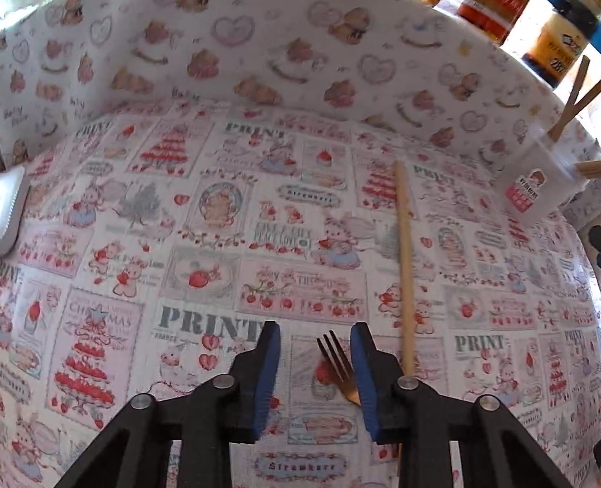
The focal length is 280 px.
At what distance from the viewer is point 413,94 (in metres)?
0.232

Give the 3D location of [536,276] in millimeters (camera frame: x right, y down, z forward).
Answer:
(243, 30, 208)

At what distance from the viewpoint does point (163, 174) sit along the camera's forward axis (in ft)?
0.584

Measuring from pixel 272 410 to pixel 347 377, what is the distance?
0.042 m

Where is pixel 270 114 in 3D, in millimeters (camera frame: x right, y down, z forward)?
(-29, -122, 241)

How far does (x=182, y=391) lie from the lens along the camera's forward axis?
0.359 ft

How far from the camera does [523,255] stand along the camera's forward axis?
0.219 metres

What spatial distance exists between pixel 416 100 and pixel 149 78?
264 millimetres

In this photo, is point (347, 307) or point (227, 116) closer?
point (347, 307)

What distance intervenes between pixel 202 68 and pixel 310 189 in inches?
6.15

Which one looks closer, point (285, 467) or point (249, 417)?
point (249, 417)

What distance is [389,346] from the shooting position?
14.3 cm

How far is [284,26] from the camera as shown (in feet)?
0.587

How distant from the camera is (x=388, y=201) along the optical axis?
0.208m

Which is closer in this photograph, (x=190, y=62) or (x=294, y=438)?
(x=294, y=438)

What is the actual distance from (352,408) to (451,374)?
0.070 metres

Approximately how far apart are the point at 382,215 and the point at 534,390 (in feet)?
0.640

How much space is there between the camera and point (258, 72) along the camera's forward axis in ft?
0.712

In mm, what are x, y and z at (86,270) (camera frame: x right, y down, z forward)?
(-127, 14, 128)

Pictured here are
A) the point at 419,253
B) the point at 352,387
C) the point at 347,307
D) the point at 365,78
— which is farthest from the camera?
the point at 365,78

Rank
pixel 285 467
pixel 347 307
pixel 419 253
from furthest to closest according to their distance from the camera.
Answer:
1. pixel 419 253
2. pixel 347 307
3. pixel 285 467

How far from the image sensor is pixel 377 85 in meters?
0.228

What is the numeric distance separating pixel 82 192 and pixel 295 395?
0.196 metres
